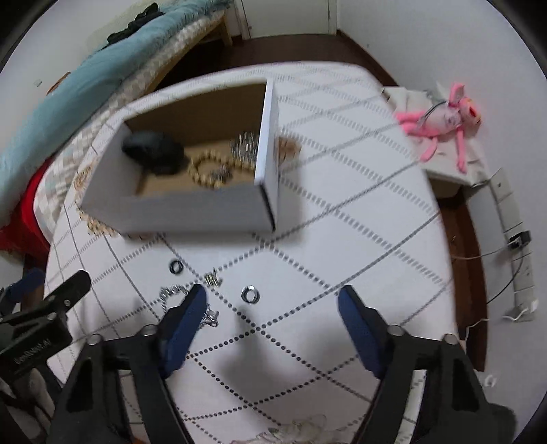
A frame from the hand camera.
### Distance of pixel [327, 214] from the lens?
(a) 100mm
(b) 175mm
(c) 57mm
b

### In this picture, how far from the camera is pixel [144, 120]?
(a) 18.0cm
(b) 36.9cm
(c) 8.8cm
a

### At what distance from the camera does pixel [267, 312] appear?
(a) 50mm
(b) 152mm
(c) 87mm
b

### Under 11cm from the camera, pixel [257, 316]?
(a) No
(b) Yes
a

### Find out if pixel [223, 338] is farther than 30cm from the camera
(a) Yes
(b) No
b

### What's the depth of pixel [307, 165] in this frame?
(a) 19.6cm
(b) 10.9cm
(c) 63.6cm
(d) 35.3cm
a

